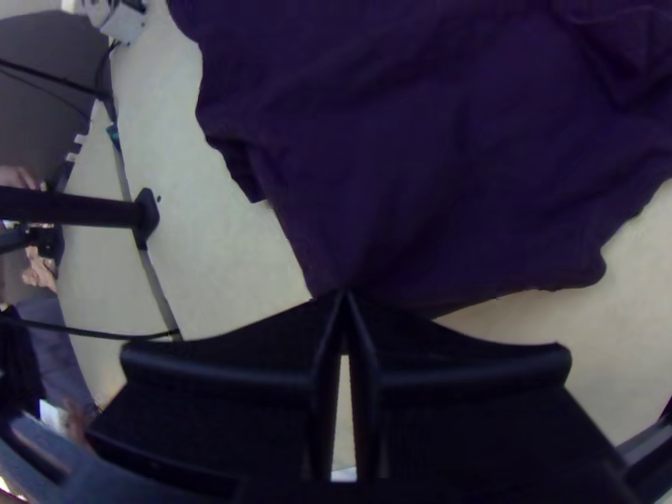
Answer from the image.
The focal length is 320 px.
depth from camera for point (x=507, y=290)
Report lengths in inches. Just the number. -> 5.6
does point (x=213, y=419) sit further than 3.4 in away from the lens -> no
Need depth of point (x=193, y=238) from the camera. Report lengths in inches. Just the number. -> 10.1
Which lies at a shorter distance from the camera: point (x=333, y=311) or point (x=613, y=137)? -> point (x=333, y=311)
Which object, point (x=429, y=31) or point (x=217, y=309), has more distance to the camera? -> point (x=217, y=309)
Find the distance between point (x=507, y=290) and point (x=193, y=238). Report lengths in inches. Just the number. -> 9.4
